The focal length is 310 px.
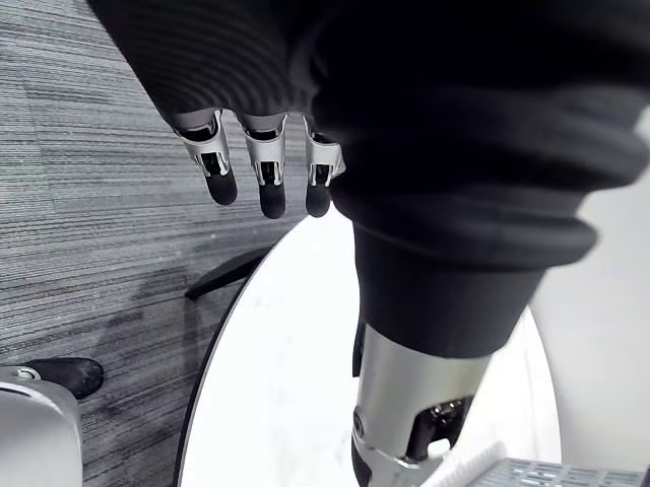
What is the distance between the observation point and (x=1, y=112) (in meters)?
0.532

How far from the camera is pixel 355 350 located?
0.292 feet

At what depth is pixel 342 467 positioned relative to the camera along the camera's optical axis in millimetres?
320

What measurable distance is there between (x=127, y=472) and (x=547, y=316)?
0.911 meters

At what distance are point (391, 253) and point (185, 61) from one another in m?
0.065

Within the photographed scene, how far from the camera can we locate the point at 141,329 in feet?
1.931

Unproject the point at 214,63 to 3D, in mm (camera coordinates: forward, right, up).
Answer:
(72, -27, 44)

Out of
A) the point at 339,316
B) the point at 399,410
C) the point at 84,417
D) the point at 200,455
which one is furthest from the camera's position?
the point at 84,417

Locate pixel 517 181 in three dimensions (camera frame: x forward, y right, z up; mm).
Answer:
(50, 30, 12)

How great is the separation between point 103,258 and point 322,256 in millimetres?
472

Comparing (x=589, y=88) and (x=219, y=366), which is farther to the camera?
(x=219, y=366)

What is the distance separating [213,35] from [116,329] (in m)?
0.653

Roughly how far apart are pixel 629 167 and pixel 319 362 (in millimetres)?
311

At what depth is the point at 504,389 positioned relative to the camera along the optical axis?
545 mm

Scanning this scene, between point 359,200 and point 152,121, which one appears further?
point 152,121

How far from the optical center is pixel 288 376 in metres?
0.301

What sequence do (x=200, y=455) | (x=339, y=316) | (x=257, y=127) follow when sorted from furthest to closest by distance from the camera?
(x=339, y=316) > (x=200, y=455) > (x=257, y=127)

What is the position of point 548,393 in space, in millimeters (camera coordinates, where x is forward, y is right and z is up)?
(670, 470, -305)

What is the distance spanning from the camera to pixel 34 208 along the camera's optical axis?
0.534m

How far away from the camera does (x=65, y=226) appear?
0.553 meters

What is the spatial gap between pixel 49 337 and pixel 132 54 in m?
0.641

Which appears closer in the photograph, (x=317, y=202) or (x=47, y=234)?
(x=317, y=202)

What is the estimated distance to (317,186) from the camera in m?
0.184
